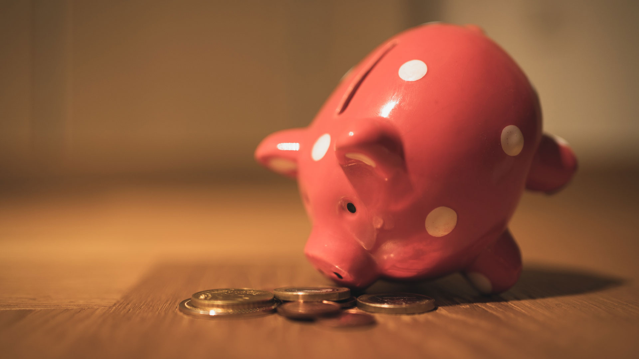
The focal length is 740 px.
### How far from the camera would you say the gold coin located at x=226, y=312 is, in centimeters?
Approximately 18.3 centimeters

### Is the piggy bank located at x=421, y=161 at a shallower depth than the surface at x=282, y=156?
Yes

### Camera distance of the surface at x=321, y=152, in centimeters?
Approximately 20.5 centimeters

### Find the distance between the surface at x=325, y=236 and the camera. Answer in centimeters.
Approximately 20.4 centimeters

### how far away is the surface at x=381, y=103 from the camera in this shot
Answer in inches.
Approximately 7.8 inches

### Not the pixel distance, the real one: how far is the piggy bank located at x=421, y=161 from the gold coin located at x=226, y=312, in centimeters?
Approximately 6.2 centimeters

